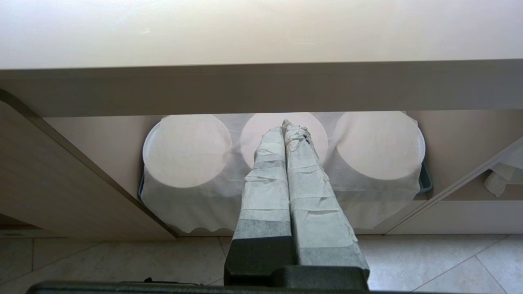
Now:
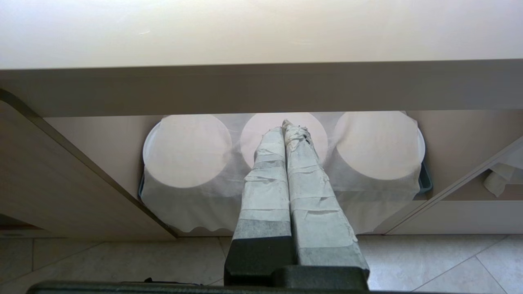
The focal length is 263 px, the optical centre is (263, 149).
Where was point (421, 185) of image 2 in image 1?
[421, 185]
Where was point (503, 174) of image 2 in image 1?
[503, 175]
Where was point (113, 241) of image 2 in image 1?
[113, 241]
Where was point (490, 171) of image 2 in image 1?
[490, 171]
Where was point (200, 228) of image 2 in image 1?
[200, 228]
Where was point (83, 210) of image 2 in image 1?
[83, 209]
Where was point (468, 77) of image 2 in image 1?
[469, 77]
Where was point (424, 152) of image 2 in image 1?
[424, 152]
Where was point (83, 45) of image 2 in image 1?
[83, 45]
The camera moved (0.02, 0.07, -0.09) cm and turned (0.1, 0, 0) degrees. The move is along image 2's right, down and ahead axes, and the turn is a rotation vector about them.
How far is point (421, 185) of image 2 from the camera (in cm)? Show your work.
Match in image 1: (421, 185)
Lens distortion: small
Corrected for the turn = (421, 185) rotated by (-0.1, 0, 0) degrees = (421, 185)
Shift in x = 421 − 421 = 0 px, too small to triangulate
Estimated depth ≈ 70.2 cm
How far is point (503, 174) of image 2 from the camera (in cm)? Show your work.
Match in image 1: (503, 175)
Lens distortion: small
Corrected for the turn = (503, 175) rotated by (-0.1, 0, 0) degrees = (503, 175)
Shift in y = 175 − 174 = 1 px, too small to triangulate
Estimated depth ≈ 70.6 cm
